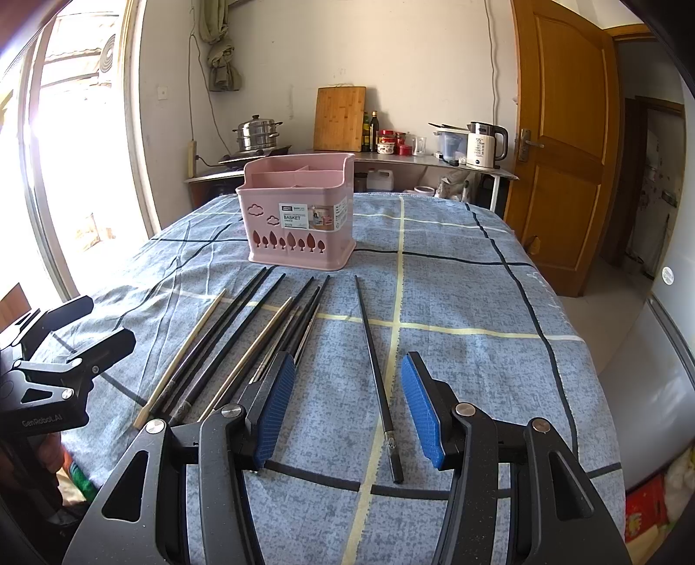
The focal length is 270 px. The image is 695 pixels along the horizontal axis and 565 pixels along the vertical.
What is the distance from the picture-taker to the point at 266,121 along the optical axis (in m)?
1.25

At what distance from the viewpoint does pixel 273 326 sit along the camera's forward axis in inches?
9.98

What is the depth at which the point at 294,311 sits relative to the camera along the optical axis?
274 mm

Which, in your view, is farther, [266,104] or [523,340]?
[266,104]

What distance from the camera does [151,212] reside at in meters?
1.17

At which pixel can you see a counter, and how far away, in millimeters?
(391,159), 1193 millimeters

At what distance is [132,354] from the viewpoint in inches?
8.45

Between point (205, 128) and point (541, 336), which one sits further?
point (205, 128)

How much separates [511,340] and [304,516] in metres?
0.23

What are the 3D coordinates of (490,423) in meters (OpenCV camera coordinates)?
(0.044, 0.040, 0.066)

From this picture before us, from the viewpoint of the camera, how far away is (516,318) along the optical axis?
249 millimetres

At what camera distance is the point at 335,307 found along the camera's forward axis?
0.28 metres

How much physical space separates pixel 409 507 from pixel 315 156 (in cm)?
41.1

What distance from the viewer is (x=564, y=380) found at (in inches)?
6.81

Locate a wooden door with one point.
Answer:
(565, 131)

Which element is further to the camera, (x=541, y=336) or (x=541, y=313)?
(x=541, y=313)

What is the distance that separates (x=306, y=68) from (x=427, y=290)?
1749mm

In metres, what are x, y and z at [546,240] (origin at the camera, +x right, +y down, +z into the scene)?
(1.191, -0.303, 1.243)

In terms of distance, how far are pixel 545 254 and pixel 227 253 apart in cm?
168.1
